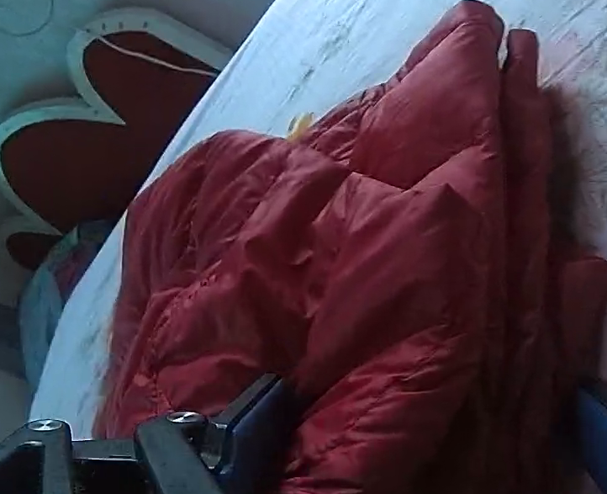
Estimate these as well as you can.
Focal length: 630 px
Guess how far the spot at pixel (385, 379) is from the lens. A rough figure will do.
11 cm
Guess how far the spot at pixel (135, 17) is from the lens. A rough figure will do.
154 cm
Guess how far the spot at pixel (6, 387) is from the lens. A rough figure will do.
211 cm
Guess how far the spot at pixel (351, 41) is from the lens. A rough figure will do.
34 cm
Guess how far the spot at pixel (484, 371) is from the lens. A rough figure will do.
11 cm
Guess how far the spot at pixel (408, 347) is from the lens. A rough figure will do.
11 cm
